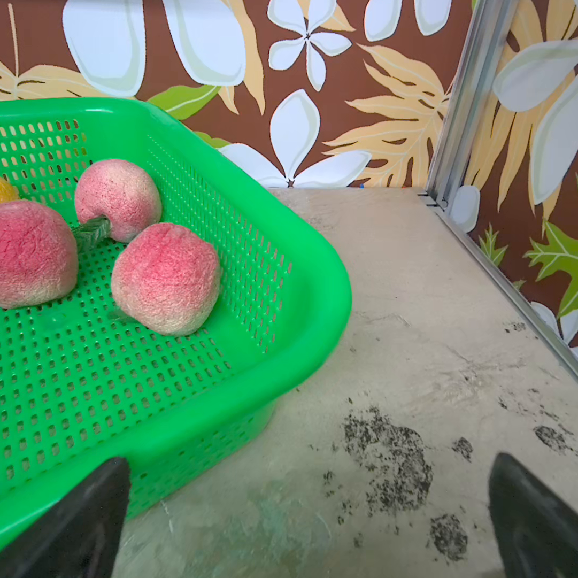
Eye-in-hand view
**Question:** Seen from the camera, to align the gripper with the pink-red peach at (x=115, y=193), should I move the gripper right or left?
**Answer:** left

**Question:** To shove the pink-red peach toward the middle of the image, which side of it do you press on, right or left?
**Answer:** left

